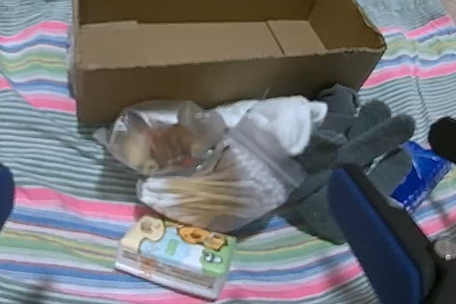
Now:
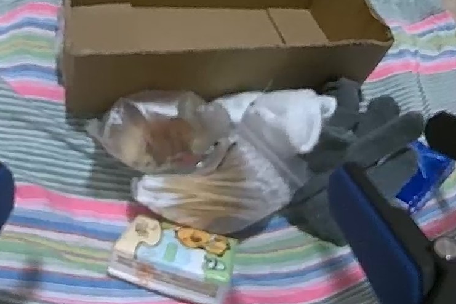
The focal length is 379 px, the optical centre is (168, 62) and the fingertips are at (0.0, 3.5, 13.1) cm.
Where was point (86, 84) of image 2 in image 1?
[94, 95]
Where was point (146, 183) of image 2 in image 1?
[150, 185]
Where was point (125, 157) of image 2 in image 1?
[130, 162]
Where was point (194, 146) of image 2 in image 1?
[193, 150]
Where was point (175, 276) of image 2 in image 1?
[176, 268]
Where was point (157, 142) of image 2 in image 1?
[159, 147]
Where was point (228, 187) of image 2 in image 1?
[224, 187]
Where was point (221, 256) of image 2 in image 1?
[219, 251]
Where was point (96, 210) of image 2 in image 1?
[105, 211]
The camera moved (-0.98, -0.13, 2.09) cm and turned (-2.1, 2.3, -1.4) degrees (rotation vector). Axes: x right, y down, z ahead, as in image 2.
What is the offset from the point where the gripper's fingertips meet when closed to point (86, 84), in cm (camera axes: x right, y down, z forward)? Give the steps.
In image 1: (94, 95)
Lens distortion: small
Without the rotation = (94, 95) rotated by (2.1, -2.3, 1.4) degrees = (78, 79)
Disparity in x = 78 - 86 = -8 px, too small to triangulate
Estimated depth ≈ 22.4 cm
Right of the camera = (x - centre x) × depth / focal length = (86 - 168) × 22.4 / 379 = -4.8 cm
Down from the camera = (y - centre y) × depth / focal length = (84 - 62) × 22.4 / 379 = 1.3 cm
Offset = (right, down, depth) - fingertips = (-4.8, 1.3, 22.4) - (0.0, 3.5, 13.1) = (-4.8, -2.2, 9.3) cm
Would closing now pinch that exact spot? no
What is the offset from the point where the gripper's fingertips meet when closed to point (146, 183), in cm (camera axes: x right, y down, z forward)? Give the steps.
In image 1: (150, 185)
Lens distortion: small
Without the rotation = (150, 185) rotated by (2.1, -2.3, 1.4) degrees = (132, 169)
Disparity in x = 132 - 146 = -14 px
Pixels from centre = 132 - 168 = -36 px
Depth = (focal length × move right - pixels from centre × move ahead) / disparity = (379 × (-0.98) - (-36) × 2.09) / (-14) = (-371.42 - (-75.24)) / (-14) = -296.18 / (-14) = 21.2 cm
Right of the camera ≈ -1.3 cm
Down from the camera ≈ 7.0 cm
Offset = (right, down, depth) - fingertips = (-1.3, 7.0, 21.2) - (0.0, 3.5, 13.1) = (-1.3, 3.5, 8.1) cm
Would closing now pinch that exact spot? no
